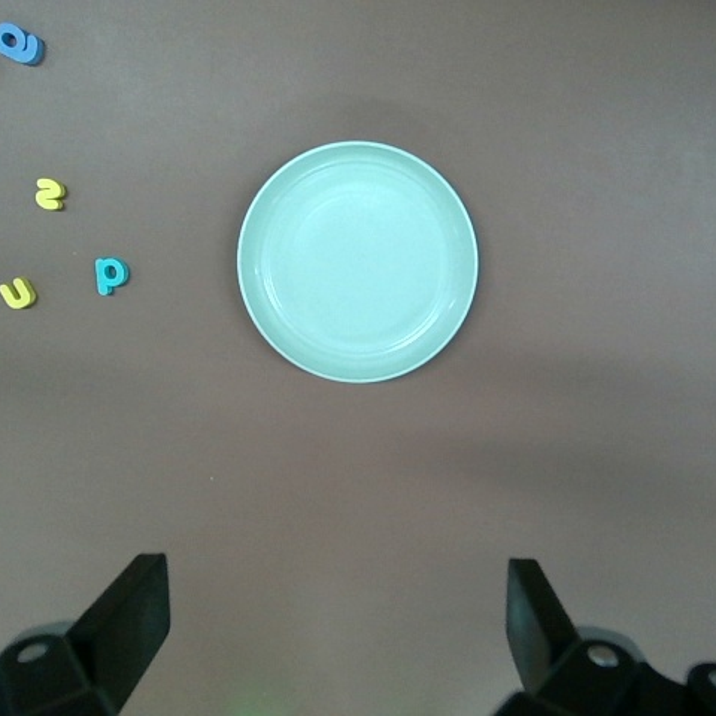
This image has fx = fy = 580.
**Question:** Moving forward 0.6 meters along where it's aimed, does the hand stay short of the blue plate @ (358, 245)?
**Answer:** no

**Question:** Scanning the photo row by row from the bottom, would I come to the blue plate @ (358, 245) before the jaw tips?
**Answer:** no

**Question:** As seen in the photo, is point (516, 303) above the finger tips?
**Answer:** yes

